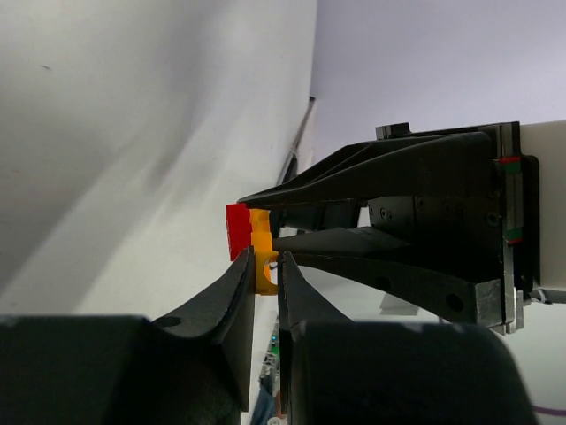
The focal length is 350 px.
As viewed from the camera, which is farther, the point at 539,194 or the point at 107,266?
the point at 107,266

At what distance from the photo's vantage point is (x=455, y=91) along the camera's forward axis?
0.654m

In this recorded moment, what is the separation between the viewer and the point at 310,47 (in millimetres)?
600

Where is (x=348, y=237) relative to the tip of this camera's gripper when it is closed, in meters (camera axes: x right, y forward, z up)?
(0.041, 0.032, 0.006)

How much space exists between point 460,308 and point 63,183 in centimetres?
15.7

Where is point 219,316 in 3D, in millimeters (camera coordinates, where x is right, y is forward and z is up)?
(-14, 78, -23)

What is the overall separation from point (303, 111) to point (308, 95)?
3.4 centimetres

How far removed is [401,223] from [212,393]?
0.447 ft

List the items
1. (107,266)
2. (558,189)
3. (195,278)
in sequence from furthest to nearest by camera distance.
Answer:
(195,278) → (107,266) → (558,189)

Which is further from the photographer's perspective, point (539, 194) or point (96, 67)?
point (96, 67)

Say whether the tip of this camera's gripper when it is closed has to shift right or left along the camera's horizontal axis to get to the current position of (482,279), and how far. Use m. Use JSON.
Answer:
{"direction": "right", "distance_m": 0.076}

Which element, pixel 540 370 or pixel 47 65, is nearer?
pixel 47 65

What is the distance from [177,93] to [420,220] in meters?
0.151

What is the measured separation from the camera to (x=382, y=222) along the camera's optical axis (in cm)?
19.4

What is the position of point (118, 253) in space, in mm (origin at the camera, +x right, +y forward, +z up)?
(-84, 177, -20)

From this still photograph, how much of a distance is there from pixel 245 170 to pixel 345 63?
0.422m

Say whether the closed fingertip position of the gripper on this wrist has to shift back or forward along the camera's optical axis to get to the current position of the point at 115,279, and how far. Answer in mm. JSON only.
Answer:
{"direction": "forward", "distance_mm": 30}

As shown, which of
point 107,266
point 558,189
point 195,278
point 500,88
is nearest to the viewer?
point 558,189

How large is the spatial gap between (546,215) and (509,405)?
0.110 metres

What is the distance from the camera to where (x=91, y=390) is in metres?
0.031

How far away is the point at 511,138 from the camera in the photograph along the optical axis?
0.116 meters

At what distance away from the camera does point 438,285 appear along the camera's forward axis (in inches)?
5.12

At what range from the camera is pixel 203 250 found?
30.0 centimetres

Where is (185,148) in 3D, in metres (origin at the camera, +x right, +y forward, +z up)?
(-0.063, 0.225, 0.043)

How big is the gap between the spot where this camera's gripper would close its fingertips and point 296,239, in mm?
41

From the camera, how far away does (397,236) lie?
182mm

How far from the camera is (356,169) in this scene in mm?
145
